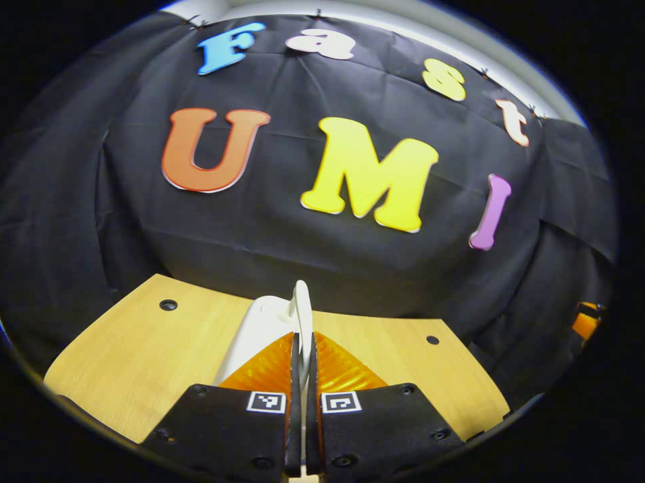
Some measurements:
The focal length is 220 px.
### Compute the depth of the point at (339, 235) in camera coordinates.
Looks like 54.7 cm.

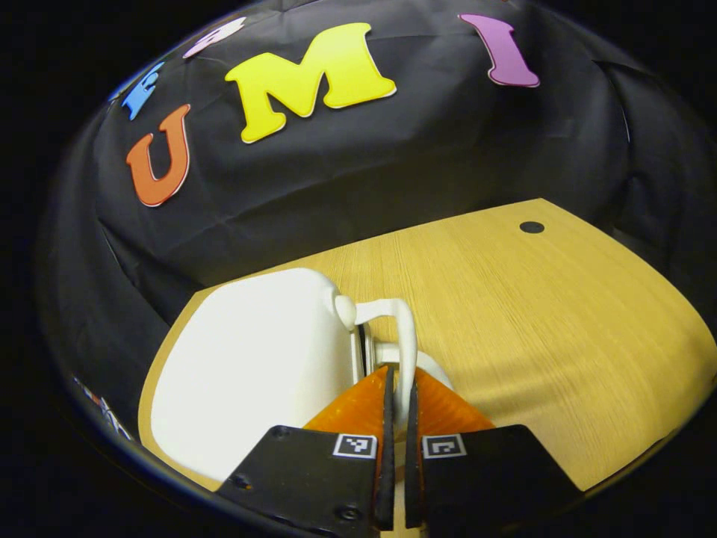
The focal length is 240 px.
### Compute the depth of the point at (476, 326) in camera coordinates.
Looks like 28.7 cm.

